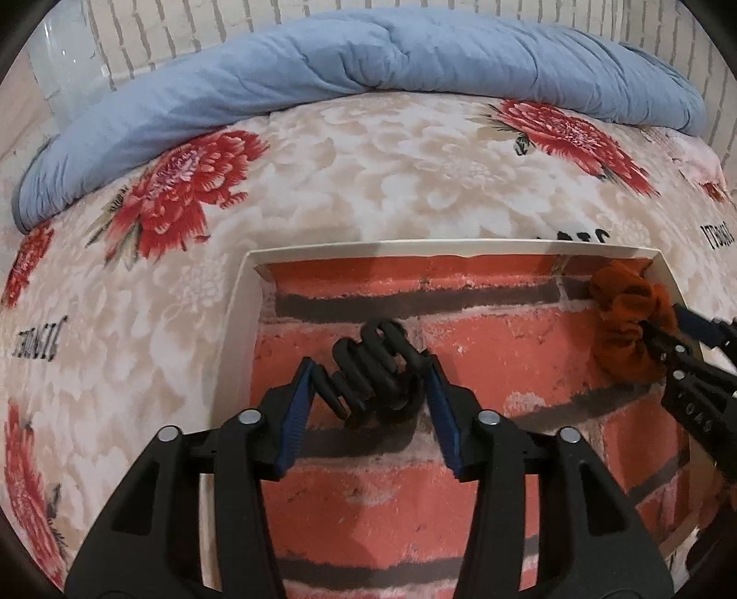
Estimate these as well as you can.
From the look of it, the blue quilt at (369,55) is 0.309 m from the camera.
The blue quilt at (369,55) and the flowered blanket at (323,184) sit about 0.262 m from each other.
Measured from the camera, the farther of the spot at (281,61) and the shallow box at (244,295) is the spot at (281,61).
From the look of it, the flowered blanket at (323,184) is 0.240 m from the camera.
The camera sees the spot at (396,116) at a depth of 0.315 m.
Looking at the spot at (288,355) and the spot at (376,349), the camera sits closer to the spot at (376,349).
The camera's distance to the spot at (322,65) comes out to 0.312 m.
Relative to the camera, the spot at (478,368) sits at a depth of 0.146 m.
